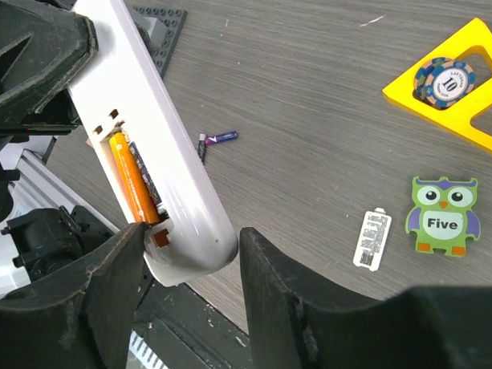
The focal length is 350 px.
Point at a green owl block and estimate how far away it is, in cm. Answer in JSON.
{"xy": [441, 220], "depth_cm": 30.4}
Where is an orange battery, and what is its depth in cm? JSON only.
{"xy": [141, 204], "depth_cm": 14.7}
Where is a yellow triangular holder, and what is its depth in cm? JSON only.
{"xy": [472, 40], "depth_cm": 31.3}
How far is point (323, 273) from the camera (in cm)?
36.7
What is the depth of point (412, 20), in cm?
35.5
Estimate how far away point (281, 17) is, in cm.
43.5
